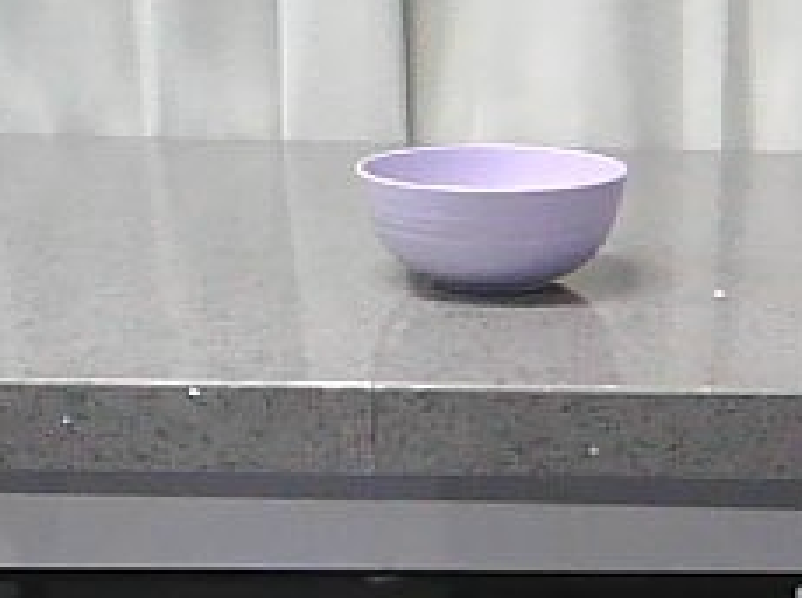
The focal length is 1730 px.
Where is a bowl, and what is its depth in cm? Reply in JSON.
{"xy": [488, 218], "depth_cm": 79.9}
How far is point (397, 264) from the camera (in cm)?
90.5
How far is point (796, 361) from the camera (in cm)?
74.4
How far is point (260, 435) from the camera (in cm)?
70.4
